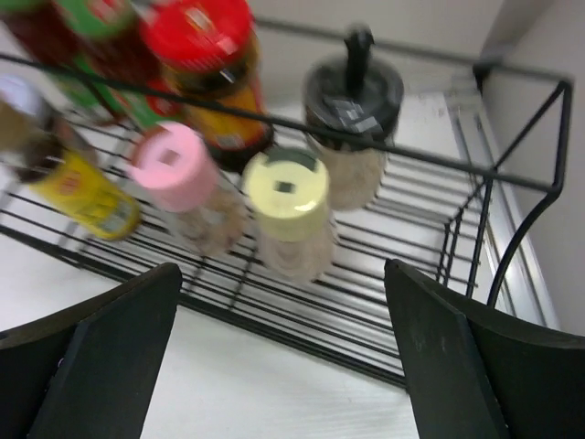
1. Tool tip moves 23 cm along its heading. Still short of the dark-capped shaker at pixel x=352, y=91 afterwards?
no
2. what depth is the cream-capped shaker at pixel x=285, y=187 at
Use a full sentence.
From the lens, the cream-capped shaker at pixel x=285, y=187 is about 20 cm away.
3. Work out how far left or right the pink-capped shaker at pixel x=175, y=168 is from the claw. Use a full sentence.
The side-to-side move that centers the gripper on the pink-capped shaker at pixel x=175, y=168 is 6 cm left.
4. how far ahead along the gripper direction is the pink-capped shaker at pixel x=175, y=168
Use a full sentence.
The fingertips would draw even with the pink-capped shaker at pixel x=175, y=168 after a forward move of 8 cm.
